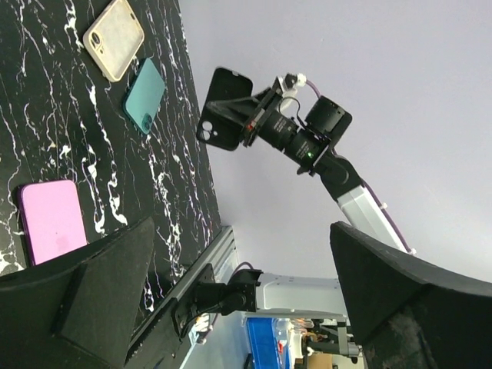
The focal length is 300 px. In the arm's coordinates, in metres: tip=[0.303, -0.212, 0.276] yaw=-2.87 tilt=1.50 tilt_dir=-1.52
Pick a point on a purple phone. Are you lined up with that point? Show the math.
Purple phone: pixel (50, 207)
Spot straight below the gripper: left of the image
Error right in the image ≈ 0.095 m
Error up in the image ≈ 0.080 m
Image right, in the arm's axes = (cos(yaw), sin(yaw)) = (cos(-2.87), sin(-2.87)) = (-0.963, -0.268)
Image up, in the arm's axes = (-sin(yaw), cos(yaw)) = (0.268, -0.963)
Move = error right · image right + error up · image up = 0.095 · (-0.963, -0.268) + 0.080 · (0.268, -0.963) = (-0.070, -0.103) m
Target = tip + move = (0.303, -0.212) + (-0.070, -0.103) = (0.233, -0.315) m
Distance to move = √((-0.070)² + (-0.103)²) = 0.125 m
Lined up (within 0.02 m)? 0.125 ≥ 0.02, so no
